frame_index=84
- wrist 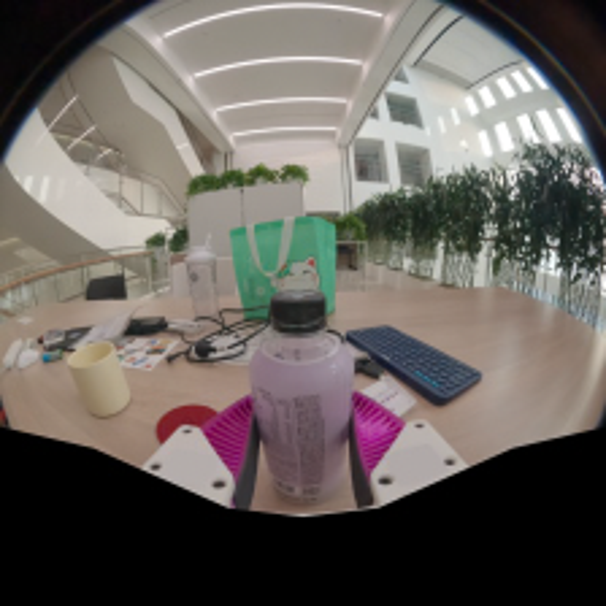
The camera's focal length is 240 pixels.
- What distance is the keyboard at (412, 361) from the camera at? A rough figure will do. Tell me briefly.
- Maybe 36 centimetres.
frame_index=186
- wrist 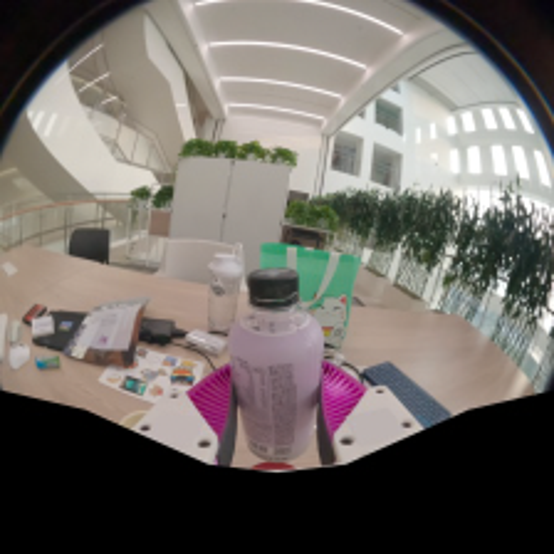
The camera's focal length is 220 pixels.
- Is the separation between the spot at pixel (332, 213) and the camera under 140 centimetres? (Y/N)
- N.
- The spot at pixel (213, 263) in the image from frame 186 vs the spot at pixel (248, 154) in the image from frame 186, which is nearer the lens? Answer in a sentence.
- The spot at pixel (213, 263) in the image from frame 186 is closer to the camera.
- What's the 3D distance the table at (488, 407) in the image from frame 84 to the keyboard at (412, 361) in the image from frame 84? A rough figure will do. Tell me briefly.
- Around 16 centimetres, point to point.
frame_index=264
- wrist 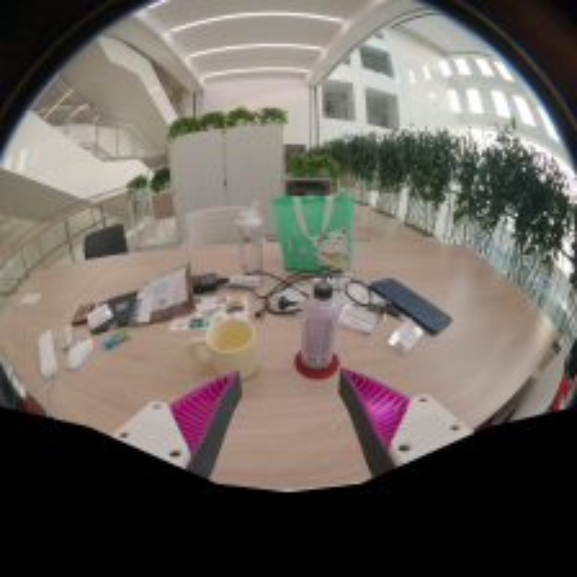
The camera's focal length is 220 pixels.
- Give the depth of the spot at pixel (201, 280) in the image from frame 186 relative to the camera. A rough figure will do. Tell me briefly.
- Somewhere near 96 centimetres.
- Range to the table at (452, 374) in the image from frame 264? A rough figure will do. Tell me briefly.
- Approximately 37 centimetres.
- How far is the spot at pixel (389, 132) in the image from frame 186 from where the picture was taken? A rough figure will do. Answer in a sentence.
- Its depth is about 537 centimetres.
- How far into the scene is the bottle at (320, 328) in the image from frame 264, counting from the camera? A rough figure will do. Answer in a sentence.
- The depth is 37 centimetres.
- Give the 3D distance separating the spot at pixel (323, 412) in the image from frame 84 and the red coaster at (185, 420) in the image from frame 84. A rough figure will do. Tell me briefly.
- Somewhere around 24 centimetres.
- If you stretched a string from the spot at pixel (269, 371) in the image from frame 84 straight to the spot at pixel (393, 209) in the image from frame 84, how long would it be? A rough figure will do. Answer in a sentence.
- It's about 437 centimetres.
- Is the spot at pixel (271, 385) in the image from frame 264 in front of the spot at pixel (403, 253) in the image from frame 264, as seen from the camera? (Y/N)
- Y.
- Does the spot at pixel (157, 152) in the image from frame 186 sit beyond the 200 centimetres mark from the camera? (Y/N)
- Y.
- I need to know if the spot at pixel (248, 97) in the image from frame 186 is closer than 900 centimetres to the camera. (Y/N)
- Y.
